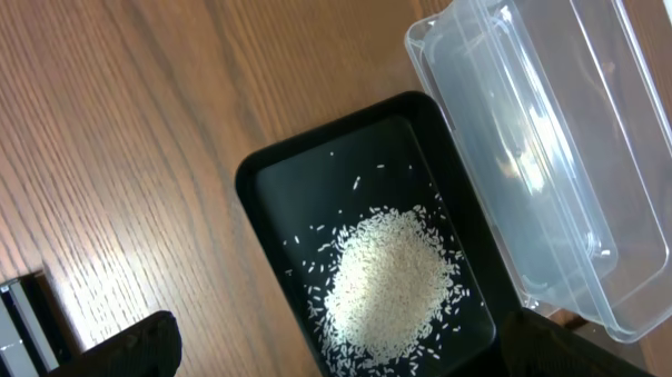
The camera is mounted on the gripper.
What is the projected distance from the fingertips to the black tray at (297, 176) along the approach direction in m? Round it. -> 0.22m
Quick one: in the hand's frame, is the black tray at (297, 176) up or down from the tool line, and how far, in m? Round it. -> 0.05m down
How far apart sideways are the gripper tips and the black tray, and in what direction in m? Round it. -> 0.04m left
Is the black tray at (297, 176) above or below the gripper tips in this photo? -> above
